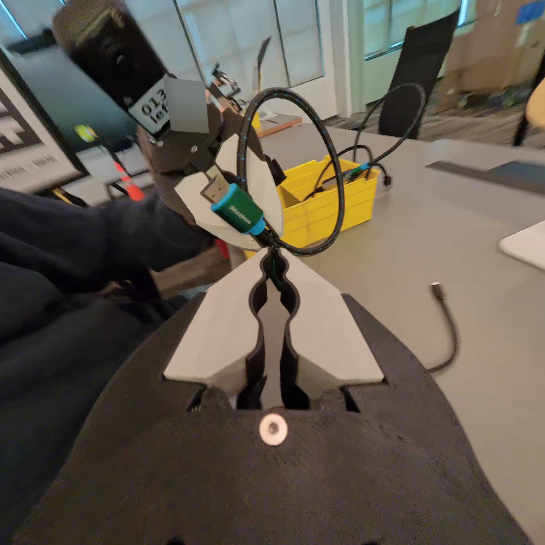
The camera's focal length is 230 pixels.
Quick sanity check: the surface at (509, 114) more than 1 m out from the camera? Yes
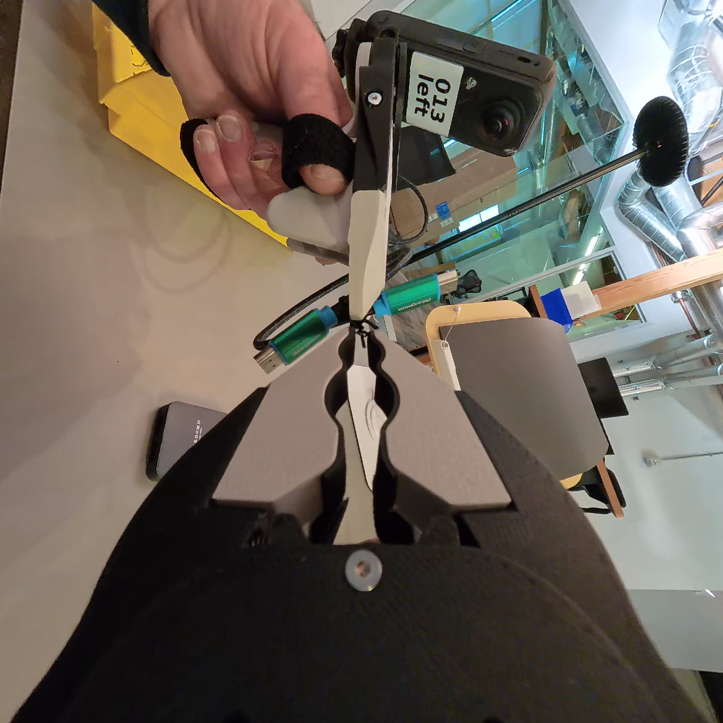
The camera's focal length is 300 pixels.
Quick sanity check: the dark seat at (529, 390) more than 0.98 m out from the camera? No
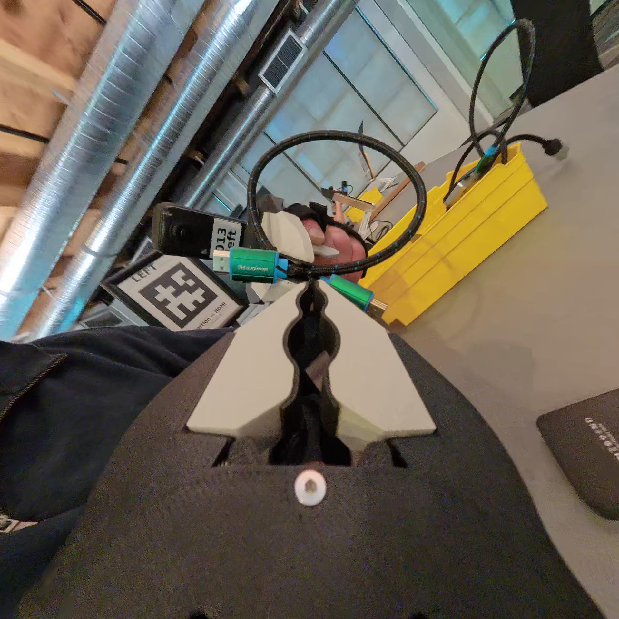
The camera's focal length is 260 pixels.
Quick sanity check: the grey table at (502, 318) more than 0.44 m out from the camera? No
